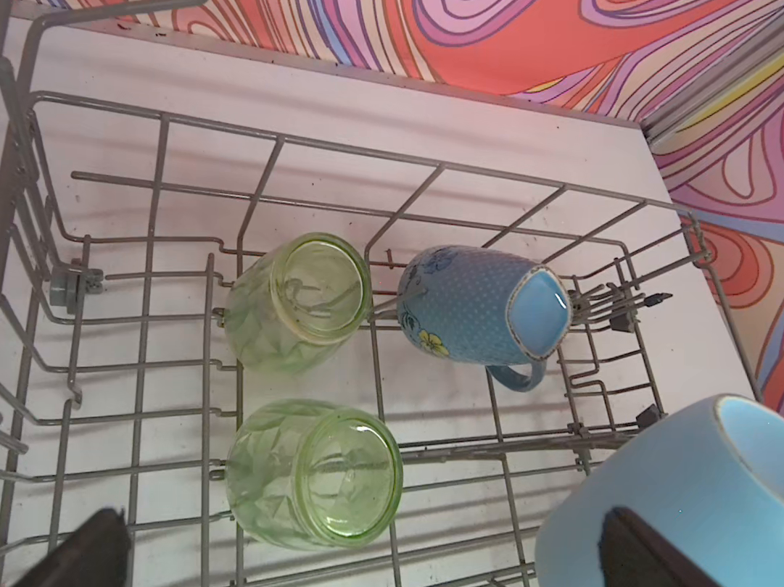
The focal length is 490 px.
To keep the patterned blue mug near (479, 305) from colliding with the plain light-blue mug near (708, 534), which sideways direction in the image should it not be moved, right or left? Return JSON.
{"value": "right"}
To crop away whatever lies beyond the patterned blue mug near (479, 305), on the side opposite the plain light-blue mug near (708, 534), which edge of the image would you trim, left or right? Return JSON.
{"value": "left"}
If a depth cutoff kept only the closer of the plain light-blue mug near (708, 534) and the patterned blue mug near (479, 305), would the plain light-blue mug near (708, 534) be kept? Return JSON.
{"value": "yes"}
